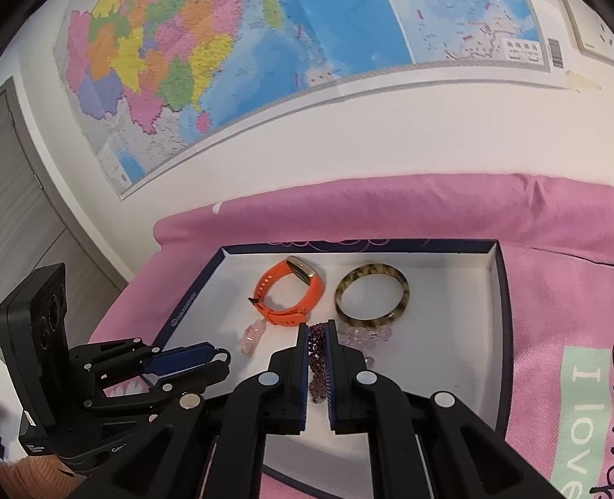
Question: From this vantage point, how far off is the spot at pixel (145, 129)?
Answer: That's 14.1in.

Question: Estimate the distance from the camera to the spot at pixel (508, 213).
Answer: That's 7.4in.

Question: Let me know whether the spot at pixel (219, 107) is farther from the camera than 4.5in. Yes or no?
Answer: yes

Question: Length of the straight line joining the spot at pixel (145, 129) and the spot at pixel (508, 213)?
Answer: Roughly 21.8in.

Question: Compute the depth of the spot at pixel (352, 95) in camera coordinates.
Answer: Maybe 8.4in.

